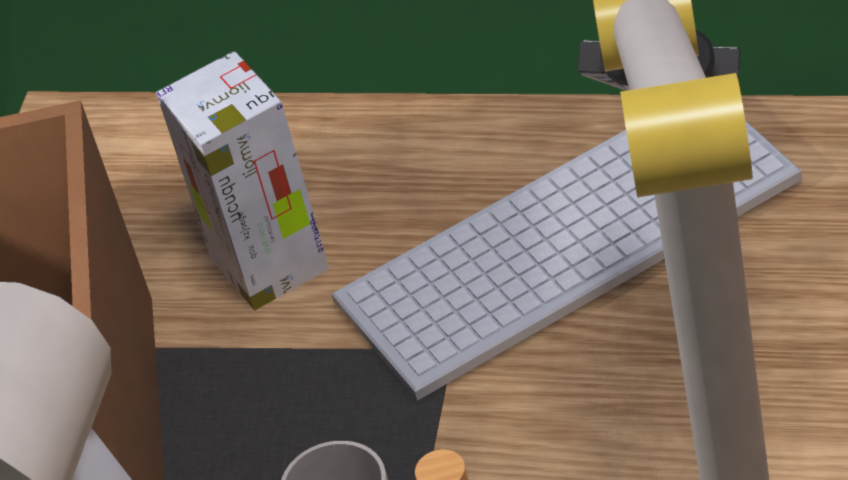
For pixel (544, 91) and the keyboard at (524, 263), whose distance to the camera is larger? pixel (544, 91)
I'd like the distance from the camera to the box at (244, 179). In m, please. 2.1
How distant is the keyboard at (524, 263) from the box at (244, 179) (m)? 0.2
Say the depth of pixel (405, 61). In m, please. 3.7
